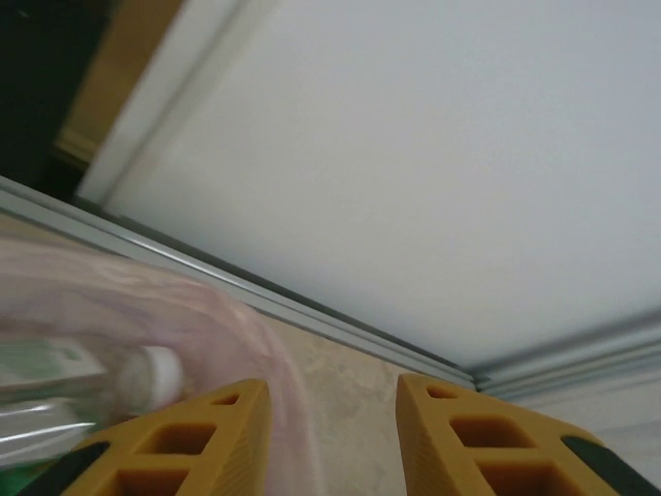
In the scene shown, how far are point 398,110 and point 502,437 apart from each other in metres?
0.434

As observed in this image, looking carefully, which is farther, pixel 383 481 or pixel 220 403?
pixel 383 481

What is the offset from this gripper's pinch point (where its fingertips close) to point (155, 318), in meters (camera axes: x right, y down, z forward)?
(-0.095, 0.006, 0.127)

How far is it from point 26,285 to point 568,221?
2.179 feet

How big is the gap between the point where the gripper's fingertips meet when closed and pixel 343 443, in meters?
0.593

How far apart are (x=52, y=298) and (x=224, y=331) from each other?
0.088 meters

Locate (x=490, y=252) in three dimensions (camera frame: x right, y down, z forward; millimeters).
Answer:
(273, 12, 669)

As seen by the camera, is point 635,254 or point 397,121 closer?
point 397,121

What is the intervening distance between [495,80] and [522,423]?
44.2 cm

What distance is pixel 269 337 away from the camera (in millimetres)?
235

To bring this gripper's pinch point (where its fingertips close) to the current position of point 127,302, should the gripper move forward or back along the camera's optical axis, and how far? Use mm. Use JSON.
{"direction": "forward", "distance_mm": 111}

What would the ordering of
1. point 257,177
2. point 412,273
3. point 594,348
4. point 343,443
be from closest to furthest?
point 257,177 < point 343,443 < point 412,273 < point 594,348

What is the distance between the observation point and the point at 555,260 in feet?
2.250

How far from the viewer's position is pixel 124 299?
20.2 centimetres

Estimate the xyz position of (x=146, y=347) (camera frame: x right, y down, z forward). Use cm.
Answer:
(-10.7, 6.1, 23.8)

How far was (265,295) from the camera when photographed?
0.662 meters

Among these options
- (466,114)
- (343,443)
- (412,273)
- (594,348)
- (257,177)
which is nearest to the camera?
(466,114)

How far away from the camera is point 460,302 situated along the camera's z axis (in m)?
0.796

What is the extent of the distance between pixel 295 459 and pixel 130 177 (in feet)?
1.496

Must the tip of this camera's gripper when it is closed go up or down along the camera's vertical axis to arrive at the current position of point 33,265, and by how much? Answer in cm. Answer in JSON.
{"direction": "up", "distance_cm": 2.6}

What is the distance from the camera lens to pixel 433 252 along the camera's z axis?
669 millimetres

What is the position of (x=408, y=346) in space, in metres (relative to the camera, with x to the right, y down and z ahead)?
(0.195, 0.240, 0.956)

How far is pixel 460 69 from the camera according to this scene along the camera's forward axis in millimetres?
419

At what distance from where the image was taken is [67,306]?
19.9 cm

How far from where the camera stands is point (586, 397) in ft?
2.794

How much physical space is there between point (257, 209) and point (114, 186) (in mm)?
199

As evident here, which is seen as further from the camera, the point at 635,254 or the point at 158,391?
the point at 635,254
